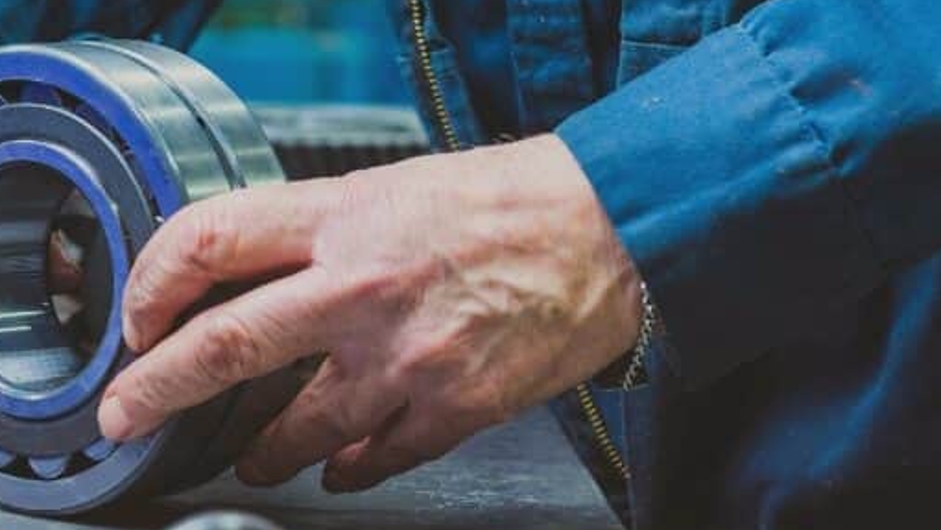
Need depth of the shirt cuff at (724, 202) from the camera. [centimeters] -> Roughly 102.2 cm.
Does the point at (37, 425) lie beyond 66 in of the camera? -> no
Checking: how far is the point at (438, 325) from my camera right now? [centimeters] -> Maybe 104.0 cm.
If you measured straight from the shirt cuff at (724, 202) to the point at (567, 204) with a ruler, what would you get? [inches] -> About 2.0 in, straight-line.
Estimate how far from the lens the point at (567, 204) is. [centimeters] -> I'd say 103.4 cm.
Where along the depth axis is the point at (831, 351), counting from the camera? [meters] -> The camera is 1.159 m from the point at (831, 351).
